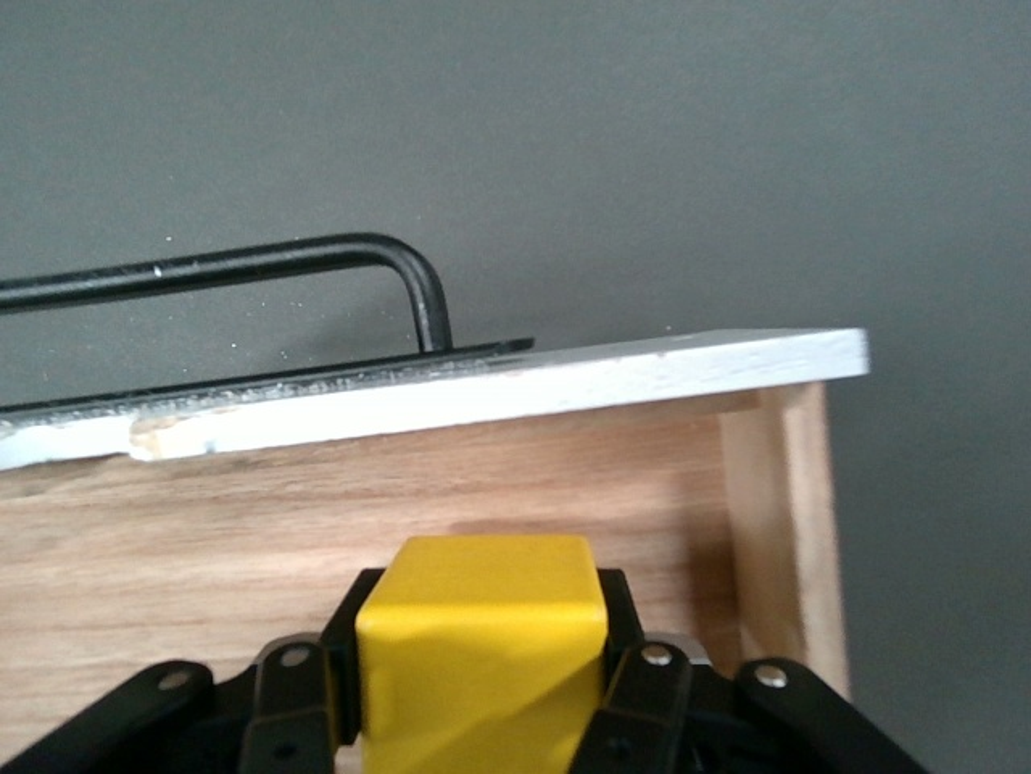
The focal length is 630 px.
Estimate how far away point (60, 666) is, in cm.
18.9
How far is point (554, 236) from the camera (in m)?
0.298
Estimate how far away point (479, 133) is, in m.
0.292
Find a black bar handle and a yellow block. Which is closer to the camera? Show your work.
Black bar handle: at (348, 250), depth: about 15.1 cm
Yellow block: at (485, 628), depth: about 11.9 cm
Comparison: 11.9 < 15.1
Answer: yellow block
